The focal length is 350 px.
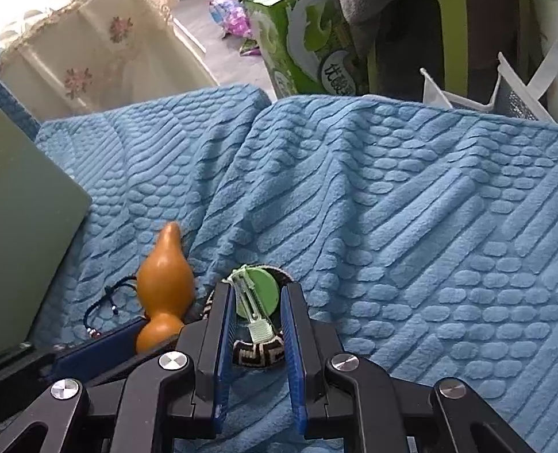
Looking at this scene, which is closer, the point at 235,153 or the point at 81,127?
the point at 235,153

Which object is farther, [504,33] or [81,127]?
[504,33]

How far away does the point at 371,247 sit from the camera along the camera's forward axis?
169mm

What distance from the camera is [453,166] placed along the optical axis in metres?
0.178

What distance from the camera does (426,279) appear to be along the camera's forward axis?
0.154 meters

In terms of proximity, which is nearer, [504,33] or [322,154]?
[322,154]

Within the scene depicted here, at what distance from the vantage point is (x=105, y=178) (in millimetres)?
271

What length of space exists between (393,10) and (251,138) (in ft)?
1.519

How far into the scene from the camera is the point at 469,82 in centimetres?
46.2

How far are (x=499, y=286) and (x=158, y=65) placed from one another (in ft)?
2.406

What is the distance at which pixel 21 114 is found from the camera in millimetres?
370

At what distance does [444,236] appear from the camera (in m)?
0.161

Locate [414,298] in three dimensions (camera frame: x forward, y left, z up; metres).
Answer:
(0.151, -0.062, -0.033)

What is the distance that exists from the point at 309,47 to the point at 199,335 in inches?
25.22

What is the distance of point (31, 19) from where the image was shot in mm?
398

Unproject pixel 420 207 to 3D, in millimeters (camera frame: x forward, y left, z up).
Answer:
(172, -73, 9)

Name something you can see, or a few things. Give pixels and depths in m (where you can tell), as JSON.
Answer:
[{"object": "band", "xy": [257, 351]}, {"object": "gourd", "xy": [165, 284], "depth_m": 0.159}]

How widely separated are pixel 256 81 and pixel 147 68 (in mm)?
439
